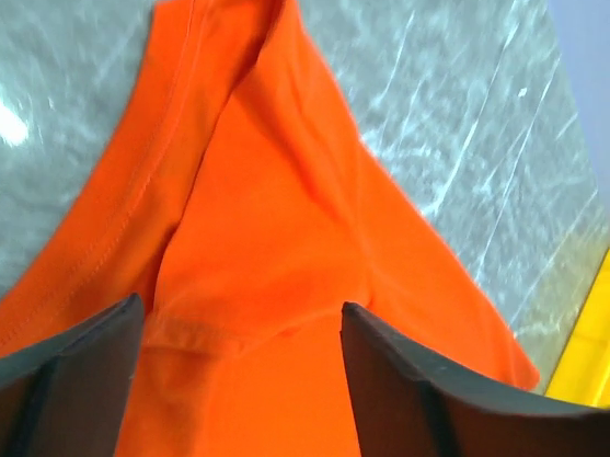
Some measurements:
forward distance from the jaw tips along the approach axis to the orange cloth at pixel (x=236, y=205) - 10.5 cm
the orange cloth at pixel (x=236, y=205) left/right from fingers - Left: 0.9 cm
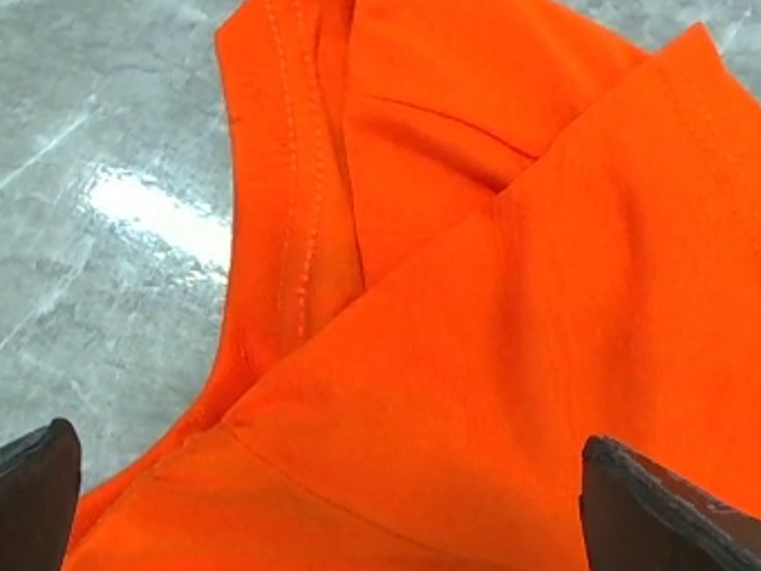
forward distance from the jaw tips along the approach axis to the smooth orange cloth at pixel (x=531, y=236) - 11.4 cm
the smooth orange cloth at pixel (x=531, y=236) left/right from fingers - Right: 5.6 cm
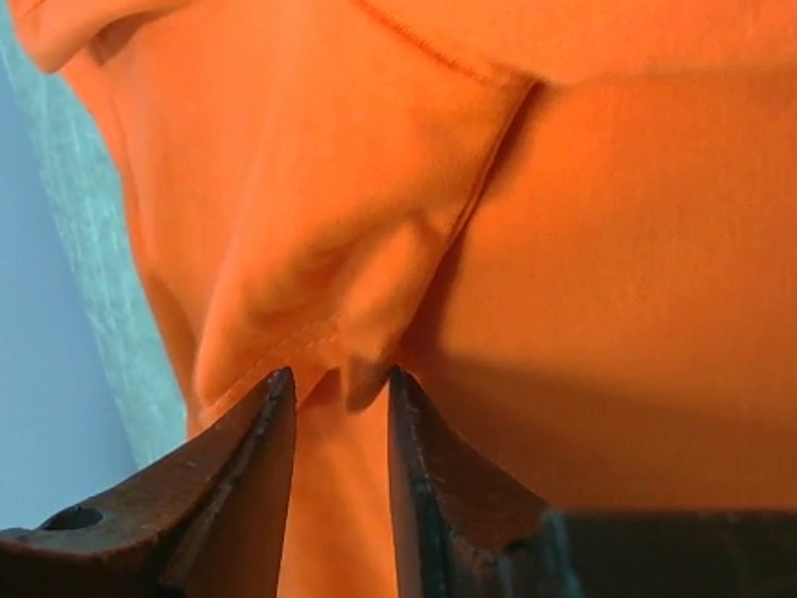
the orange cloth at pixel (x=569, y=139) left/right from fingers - Right: 3.2 cm
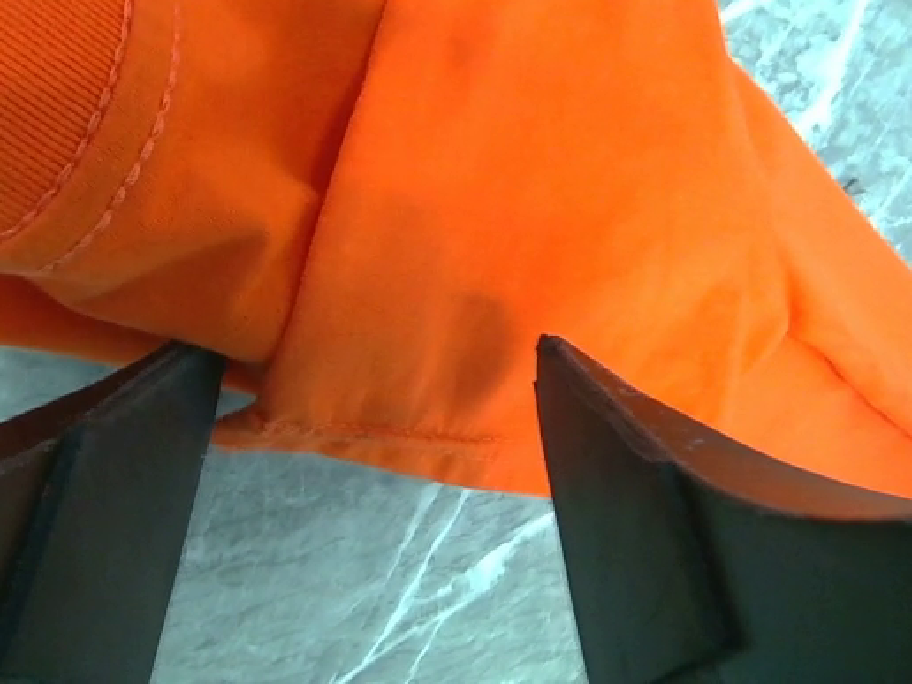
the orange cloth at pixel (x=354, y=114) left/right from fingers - Left: 0.4 cm
